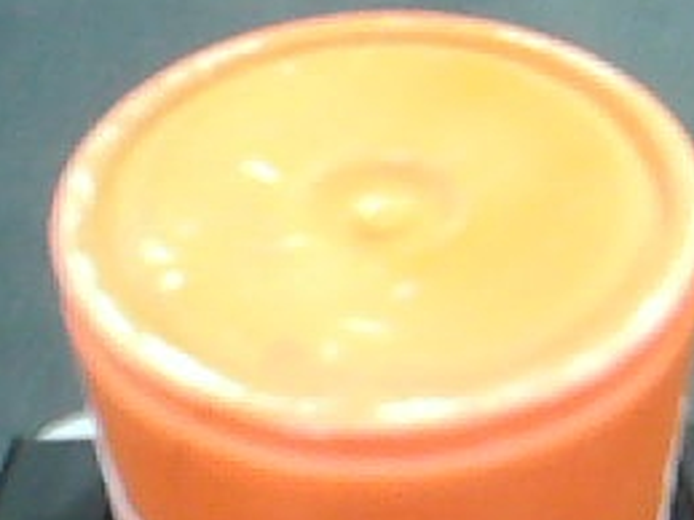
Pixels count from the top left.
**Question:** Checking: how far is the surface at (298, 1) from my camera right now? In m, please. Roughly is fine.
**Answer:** About 0.47 m

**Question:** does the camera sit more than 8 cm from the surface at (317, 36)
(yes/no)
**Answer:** Yes

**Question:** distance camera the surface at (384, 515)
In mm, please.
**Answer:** About 73 mm

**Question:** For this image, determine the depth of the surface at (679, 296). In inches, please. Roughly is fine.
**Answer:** About 3 in

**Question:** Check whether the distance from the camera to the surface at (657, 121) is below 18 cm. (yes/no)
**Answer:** Yes

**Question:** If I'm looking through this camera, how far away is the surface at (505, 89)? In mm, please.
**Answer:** About 96 mm

